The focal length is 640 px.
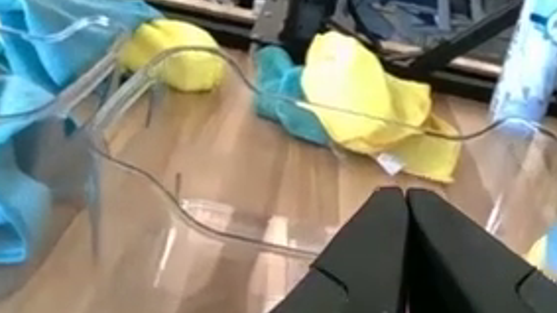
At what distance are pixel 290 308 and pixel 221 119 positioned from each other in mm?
523

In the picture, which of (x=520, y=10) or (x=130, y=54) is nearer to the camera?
(x=130, y=54)

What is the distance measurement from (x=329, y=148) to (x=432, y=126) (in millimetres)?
138

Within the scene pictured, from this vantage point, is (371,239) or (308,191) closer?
(371,239)

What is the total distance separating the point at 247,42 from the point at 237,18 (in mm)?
57

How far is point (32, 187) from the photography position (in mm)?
357

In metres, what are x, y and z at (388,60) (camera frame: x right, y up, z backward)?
(0.134, 0.116, -0.755)

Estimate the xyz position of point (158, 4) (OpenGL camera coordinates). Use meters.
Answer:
(-0.147, 0.189, -0.803)

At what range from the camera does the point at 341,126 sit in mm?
556

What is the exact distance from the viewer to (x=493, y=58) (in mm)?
815

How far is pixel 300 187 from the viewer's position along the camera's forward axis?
1.637ft

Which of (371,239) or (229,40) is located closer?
(371,239)

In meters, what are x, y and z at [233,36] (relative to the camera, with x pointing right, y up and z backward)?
(-0.052, 0.143, -0.759)

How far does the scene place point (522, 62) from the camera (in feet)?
2.14

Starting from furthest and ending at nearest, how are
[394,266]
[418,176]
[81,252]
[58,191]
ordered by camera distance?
1. [418,176]
2. [58,191]
3. [81,252]
4. [394,266]

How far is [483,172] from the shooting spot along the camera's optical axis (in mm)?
585

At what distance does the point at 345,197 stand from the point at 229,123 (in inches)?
5.50

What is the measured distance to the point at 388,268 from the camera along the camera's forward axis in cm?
7.5

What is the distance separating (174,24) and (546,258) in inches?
15.87

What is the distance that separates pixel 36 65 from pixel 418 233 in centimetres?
50.7

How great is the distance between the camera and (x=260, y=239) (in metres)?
0.43

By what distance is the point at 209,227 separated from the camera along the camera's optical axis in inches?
17.03

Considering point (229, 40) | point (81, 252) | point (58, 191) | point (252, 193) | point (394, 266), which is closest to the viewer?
point (394, 266)
